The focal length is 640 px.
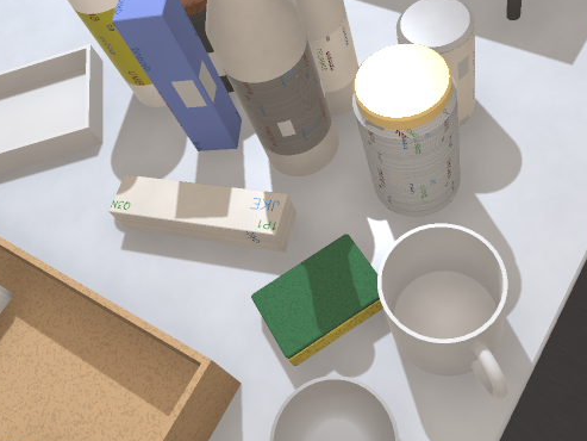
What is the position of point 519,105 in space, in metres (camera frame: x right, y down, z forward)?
(0.221, -0.113, 0.616)

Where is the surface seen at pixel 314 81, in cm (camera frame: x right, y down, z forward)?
(1.9, -12.2, 54.9)

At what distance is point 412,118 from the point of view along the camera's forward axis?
456mm

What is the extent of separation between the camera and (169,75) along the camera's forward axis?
22.52 inches

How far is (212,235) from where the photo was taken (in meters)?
0.61

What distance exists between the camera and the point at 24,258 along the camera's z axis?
581 millimetres

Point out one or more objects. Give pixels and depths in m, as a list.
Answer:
- box (178, 64): 0.557 m
- mug (447, 302): 0.542 m
- bottle (314, 1): 0.532 m

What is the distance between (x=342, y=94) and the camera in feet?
2.09

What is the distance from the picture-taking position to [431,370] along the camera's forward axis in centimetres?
51.4

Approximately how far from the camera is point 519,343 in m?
0.52

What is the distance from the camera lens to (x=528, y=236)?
0.56 metres

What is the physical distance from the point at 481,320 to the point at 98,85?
1.674ft

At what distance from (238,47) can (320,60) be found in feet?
0.43
